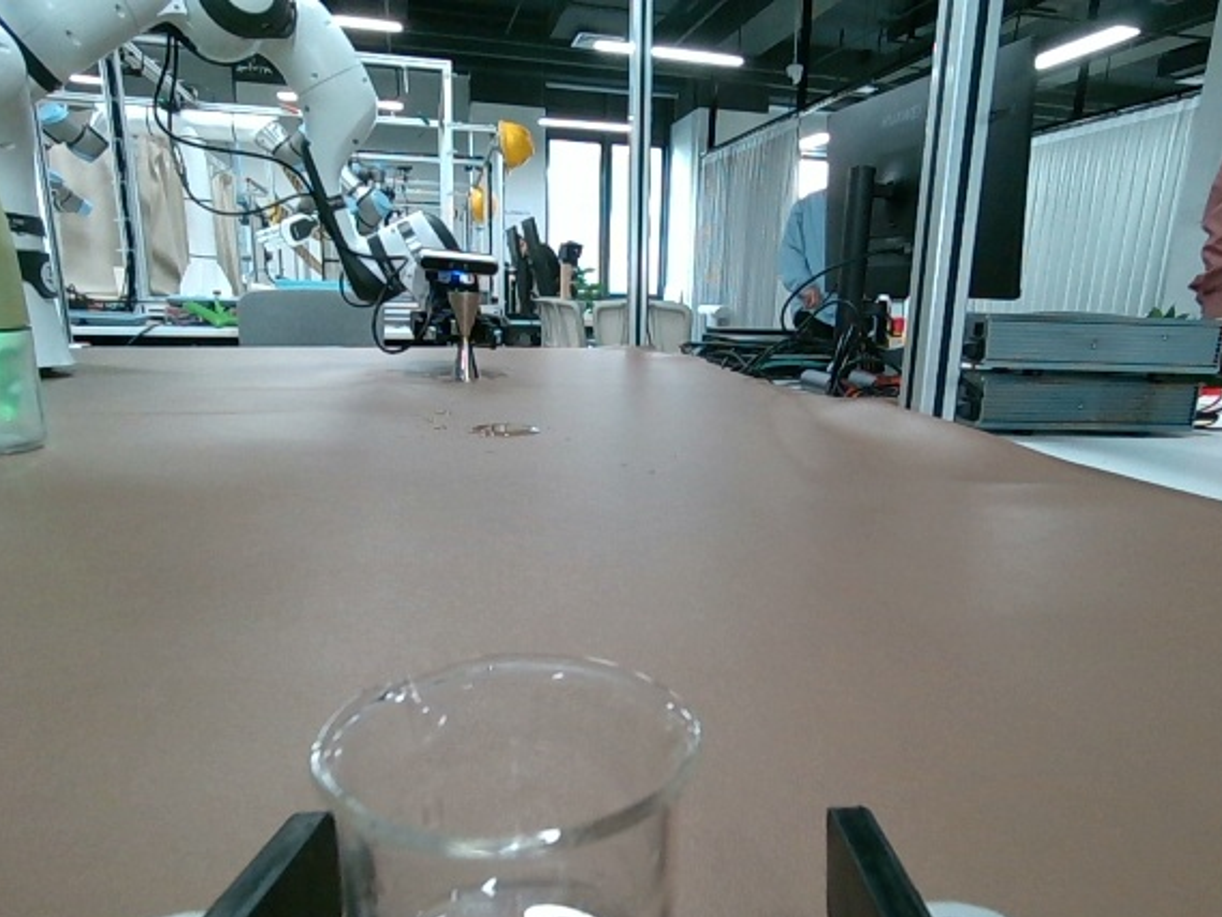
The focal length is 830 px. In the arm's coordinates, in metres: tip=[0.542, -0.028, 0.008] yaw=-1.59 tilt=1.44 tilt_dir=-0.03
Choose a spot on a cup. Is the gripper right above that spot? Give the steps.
Cup: pixel (503, 789)
Spot straight below the gripper: (585, 837)
Offset right in the picture ≈ -0.019 m
Offset up in the picture ≈ 0.026 m
Picture right, in the arm's axes = (cos(yaw), sin(yaw)) = (cos(-1.59), sin(-1.59)) = (-0.019, -1.000)
Picture up, in the arm's axes = (-sin(yaw), cos(yaw)) = (1.000, -0.019)
Move = offset right · picture right + offset up · picture up = -0.019 · (-0.019, -1.000) + 0.026 · (1.000, -0.019) = (0.026, 0.019) m
New position = tip + move = (0.542, -0.028) + (0.026, 0.019) = (0.568, -0.009) m
Distance to move = √(0.026² + 0.019²) = 0.032 m
Lined up (within 0.02 m)? 0.032 ≥ 0.02, so no
